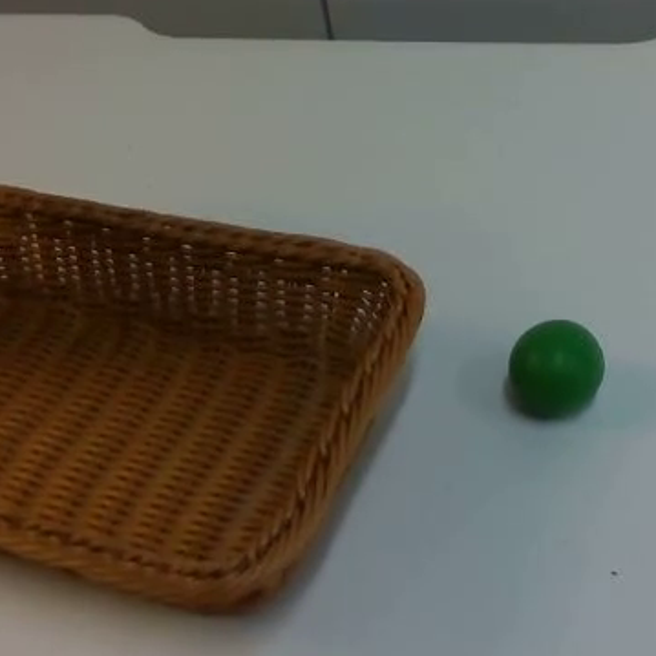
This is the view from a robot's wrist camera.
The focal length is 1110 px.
The width across the green ball at (556, 359) works out to 4.2 cm.
The basket at (117, 397) lies at roughly 56.1 cm from the camera.
The green ball at (556, 359) has a depth from the camera of 49.6 cm.
